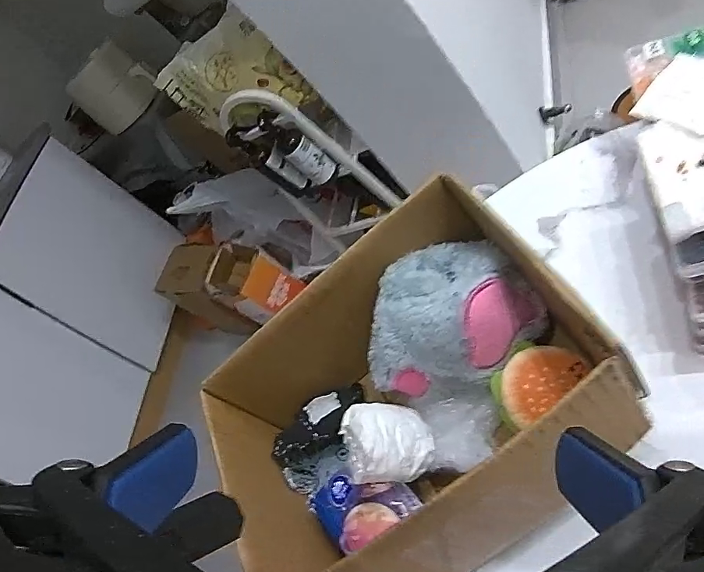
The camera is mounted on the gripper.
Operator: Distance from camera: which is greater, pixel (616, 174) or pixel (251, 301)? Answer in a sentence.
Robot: Pixel (251, 301) is the more distant one.
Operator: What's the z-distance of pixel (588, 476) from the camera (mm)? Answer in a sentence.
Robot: It's roughly 108 millimetres from the lens.
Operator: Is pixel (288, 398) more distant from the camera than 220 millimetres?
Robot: Yes
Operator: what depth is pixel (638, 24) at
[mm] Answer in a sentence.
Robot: Its depth is about 1384 millimetres.
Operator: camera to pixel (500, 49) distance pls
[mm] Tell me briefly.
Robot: Somewhere near 1138 millimetres.
